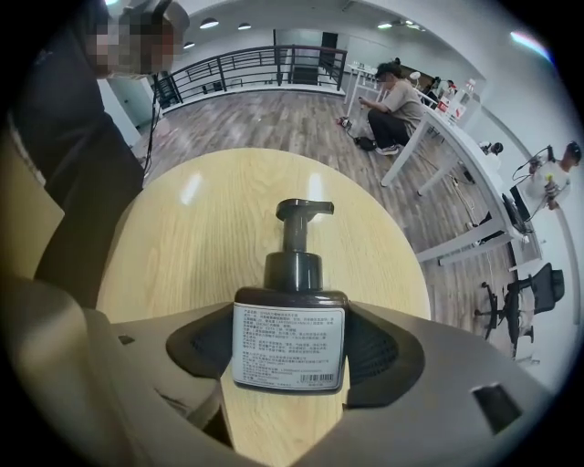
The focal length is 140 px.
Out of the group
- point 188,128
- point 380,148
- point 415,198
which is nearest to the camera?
point 415,198

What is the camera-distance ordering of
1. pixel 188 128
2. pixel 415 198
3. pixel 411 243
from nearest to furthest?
pixel 411 243 → pixel 415 198 → pixel 188 128

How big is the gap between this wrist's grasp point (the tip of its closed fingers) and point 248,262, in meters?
0.086

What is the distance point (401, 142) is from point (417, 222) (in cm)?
99.1

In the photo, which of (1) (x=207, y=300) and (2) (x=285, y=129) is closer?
(1) (x=207, y=300)

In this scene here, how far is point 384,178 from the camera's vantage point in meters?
1.200

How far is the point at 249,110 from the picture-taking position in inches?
75.89

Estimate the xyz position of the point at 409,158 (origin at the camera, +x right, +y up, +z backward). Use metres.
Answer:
(1.773, 1.080, -1.513)

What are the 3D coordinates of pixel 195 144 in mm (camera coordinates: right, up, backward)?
(-1302, 1216, -1530)

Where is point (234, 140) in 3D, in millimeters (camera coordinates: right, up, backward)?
(-698, 1185, -1536)

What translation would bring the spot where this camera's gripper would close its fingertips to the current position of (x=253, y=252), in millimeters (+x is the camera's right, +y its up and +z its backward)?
(-41, 25, -77)

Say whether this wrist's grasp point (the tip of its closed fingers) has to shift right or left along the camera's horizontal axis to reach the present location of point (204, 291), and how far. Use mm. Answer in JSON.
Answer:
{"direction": "left", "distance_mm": 107}

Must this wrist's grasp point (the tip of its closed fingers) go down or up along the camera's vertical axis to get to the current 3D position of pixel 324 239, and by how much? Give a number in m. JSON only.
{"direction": "up", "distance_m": 0.042}

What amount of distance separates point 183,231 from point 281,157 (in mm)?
220

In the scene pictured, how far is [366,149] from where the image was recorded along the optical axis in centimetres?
147.0

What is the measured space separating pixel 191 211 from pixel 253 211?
4.43 inches

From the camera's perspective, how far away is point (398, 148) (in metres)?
1.389

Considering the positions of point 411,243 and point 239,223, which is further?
point 411,243

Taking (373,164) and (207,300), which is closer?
(207,300)

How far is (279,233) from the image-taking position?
0.193m

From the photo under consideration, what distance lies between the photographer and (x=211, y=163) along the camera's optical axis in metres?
0.243

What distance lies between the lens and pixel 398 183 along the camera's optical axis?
129.0cm

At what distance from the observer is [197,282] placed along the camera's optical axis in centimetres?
16.7

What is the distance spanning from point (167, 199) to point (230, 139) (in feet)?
6.049

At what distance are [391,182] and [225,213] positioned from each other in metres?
1.734

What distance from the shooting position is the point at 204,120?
184.8cm

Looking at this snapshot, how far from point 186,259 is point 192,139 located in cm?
240.7
